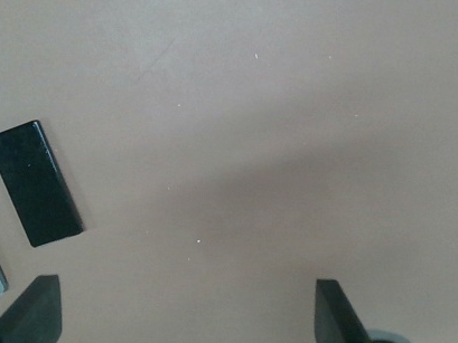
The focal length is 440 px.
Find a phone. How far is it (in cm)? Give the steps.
Pixel: (37, 190)
Edges: (11, 128), (58, 240)
Span in pixels = √((58 − 11)² + (240 − 128)²) = 121 px
Real span ≈ 15.8 cm
Distance = focal length × real span ÷ span in pixels = 440 × 15.8 ÷ 121 = 57.5 cm
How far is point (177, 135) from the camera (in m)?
0.552
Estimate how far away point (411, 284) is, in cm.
58.0
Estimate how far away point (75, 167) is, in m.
0.561
